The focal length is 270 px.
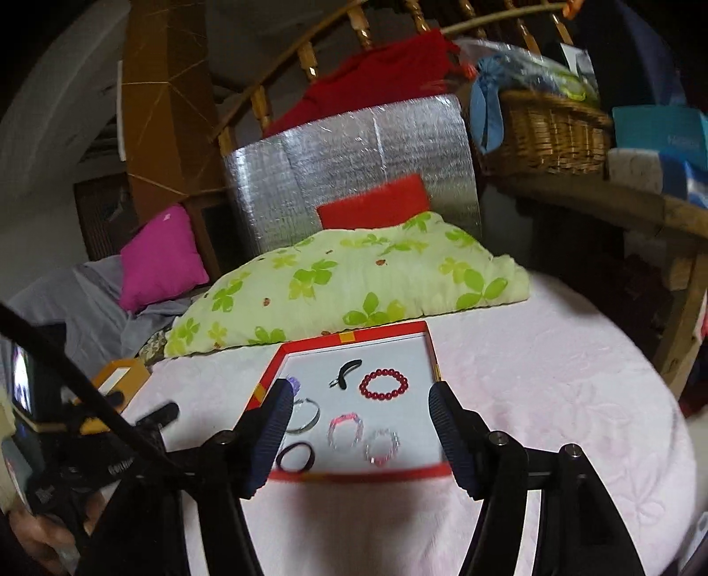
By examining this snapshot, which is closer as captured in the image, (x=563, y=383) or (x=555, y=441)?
(x=555, y=441)

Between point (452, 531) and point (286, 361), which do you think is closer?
point (452, 531)

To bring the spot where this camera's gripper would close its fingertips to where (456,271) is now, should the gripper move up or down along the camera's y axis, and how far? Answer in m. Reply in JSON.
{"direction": "up", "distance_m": 0.114}

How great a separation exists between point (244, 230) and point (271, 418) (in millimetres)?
1201

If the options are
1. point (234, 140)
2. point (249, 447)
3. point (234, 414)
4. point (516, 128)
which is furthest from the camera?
point (234, 140)

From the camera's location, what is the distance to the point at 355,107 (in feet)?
2.61

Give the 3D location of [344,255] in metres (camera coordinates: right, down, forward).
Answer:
(-0.031, -0.128, 0.603)

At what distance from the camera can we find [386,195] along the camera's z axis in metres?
0.91

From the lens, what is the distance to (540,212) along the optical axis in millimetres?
845

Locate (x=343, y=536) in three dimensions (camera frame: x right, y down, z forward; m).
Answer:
(-0.014, 0.211, 0.192)

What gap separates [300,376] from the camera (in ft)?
1.41

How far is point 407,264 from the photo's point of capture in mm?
513

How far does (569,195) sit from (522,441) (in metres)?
0.46

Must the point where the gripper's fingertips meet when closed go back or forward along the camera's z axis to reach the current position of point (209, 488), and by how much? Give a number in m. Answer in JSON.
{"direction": "back", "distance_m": 0.075}

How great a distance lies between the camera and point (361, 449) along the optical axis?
0.28m

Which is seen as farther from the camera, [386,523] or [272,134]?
[272,134]

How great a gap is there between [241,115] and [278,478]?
137.3 centimetres

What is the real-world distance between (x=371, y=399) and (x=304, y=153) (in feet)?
3.14

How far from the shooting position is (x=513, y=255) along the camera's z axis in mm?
961

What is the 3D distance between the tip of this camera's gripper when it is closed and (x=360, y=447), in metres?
0.19

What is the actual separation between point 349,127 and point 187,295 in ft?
2.81

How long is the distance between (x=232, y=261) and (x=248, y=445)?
1187 mm

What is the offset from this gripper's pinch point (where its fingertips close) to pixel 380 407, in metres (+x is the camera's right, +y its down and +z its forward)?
(0.027, 0.085, 0.203)

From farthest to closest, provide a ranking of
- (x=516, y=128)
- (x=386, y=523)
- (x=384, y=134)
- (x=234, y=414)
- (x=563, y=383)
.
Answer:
(x=384, y=134) > (x=516, y=128) > (x=234, y=414) > (x=563, y=383) > (x=386, y=523)

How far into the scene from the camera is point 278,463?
28.1 centimetres

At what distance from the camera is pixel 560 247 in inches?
31.90

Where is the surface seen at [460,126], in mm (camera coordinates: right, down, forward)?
(355, -649, 739)
